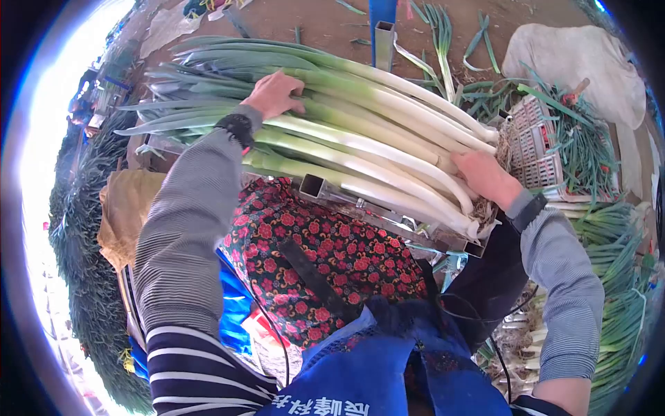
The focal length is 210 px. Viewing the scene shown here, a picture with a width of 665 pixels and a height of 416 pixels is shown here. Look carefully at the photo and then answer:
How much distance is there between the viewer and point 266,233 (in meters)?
0.344

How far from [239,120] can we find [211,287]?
0.213m

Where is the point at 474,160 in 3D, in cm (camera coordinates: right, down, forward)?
(20.7, -8.8, 29.9)

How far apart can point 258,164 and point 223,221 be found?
171mm

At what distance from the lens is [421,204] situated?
1.144 ft

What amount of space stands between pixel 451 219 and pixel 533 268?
167 millimetres

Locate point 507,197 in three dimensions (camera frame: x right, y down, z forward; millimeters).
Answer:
(242, -25, 257)

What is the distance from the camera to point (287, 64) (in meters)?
0.345

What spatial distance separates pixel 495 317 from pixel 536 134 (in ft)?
2.099

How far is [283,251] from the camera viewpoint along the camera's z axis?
1.101 ft

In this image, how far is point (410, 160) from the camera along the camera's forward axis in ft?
1.130

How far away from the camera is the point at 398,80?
35.1 centimetres

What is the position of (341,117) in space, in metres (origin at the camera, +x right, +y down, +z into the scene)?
(-0.012, -0.184, 0.383)

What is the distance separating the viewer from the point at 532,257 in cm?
21.3

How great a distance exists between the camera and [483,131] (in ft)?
1.105

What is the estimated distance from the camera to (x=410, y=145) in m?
0.377
